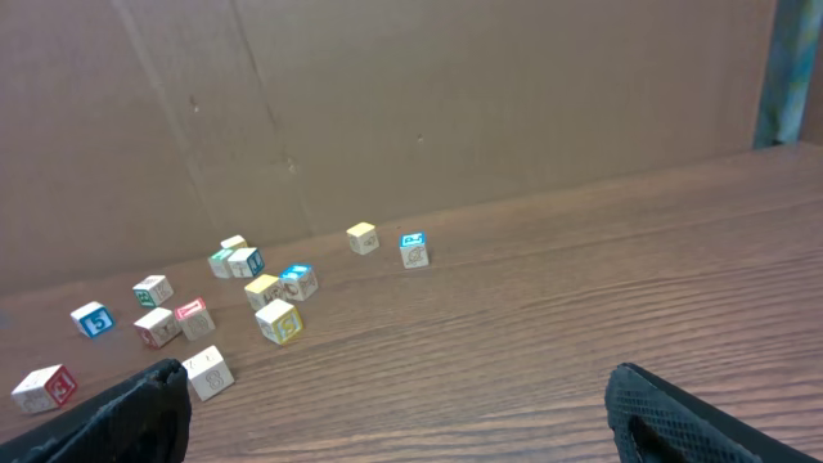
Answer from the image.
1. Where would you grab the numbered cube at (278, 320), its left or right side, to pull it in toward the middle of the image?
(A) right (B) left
A
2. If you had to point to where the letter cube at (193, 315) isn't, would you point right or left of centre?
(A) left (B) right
B
